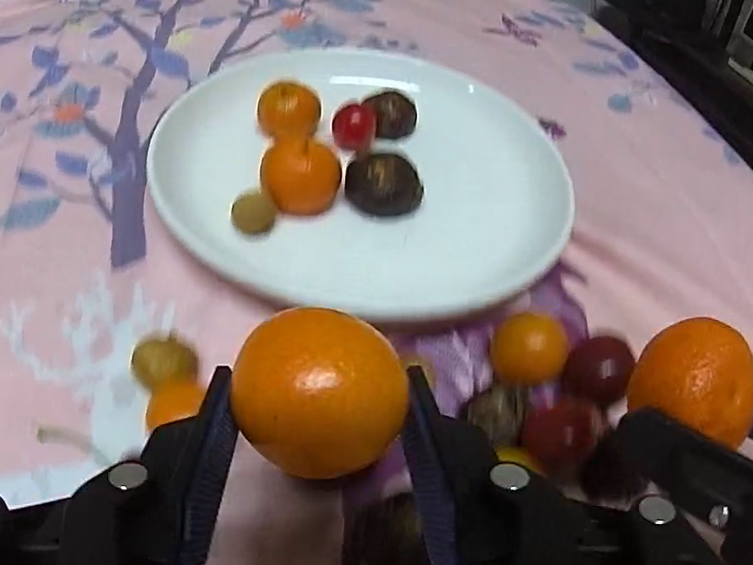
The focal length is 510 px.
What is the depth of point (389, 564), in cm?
15.2
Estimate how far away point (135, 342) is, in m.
0.231
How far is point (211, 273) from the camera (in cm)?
25.8
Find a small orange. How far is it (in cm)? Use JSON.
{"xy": [321, 392], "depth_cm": 9.7}
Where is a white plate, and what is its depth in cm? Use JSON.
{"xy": [489, 226], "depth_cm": 29.4}
